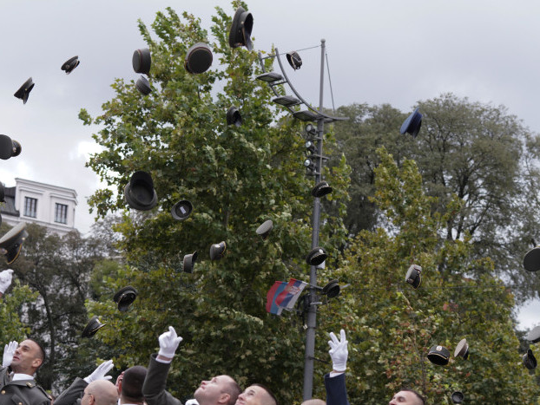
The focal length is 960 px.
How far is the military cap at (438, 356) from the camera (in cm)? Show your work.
Opposite edges: (426, 355), (450, 355)
True span ~ 28.5 cm
Span in pixels = 450 - 426 = 24 px
Depth = focal length * true span / span in pixels = 960 * 28.5 / 24 = 1140.0 cm
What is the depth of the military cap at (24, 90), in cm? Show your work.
Opposite edges: (32, 78), (17, 98)
True span ~ 31.3 cm
Span in pixels = sqrt((32 - 17)**2 + (98 - 78)**2) = 25 px
Depth = focal length * true span / span in pixels = 960 * 31.3 / 25 = 1201.9 cm
